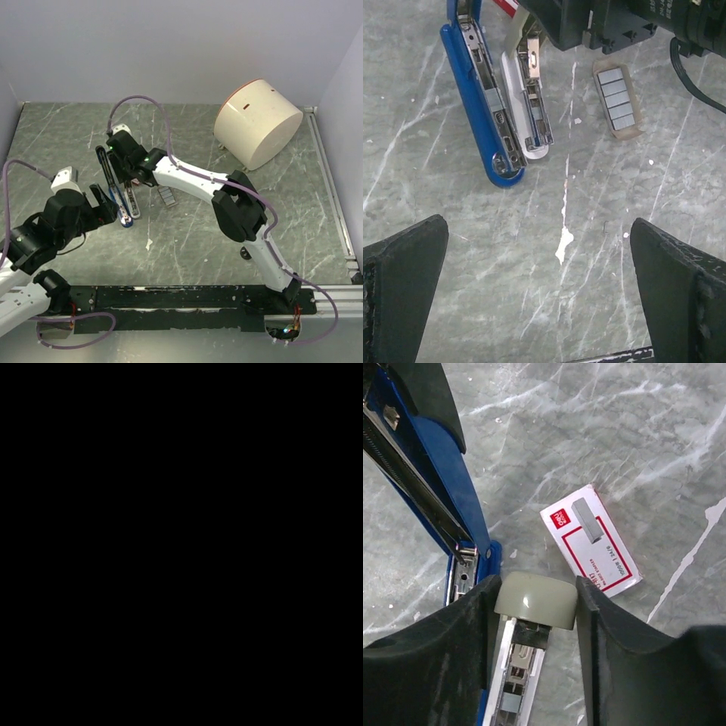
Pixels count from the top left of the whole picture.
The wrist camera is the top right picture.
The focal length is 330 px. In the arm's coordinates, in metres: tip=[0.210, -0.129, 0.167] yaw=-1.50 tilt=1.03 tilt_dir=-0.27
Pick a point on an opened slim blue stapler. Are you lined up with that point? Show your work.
Opened slim blue stapler: pixel (480, 113)
Going straight down, the gripper lands at: (457, 211)
Offset right in the image ≈ 0.014 m
Offset up in the image ≈ 0.086 m
Image right, in the arm's axes = (cos(yaw), sin(yaw)) = (cos(-1.50), sin(-1.50)) = (0.071, -0.997)
Image up, in the arm's axes = (-sin(yaw), cos(yaw)) = (0.997, 0.071)
Move = offset right × image right + offset up × image up = 0.014 × (0.071, -0.997) + 0.086 × (0.997, 0.071) = (0.087, -0.008) m
Goal = tip + move = (0.210, -0.129) + (0.087, -0.008) = (0.297, -0.137) m
Distance to move = √(0.087² + (-0.008)²) = 0.087 m
Lined up (within 0.02 m)? 0.087 ≥ 0.02, so no
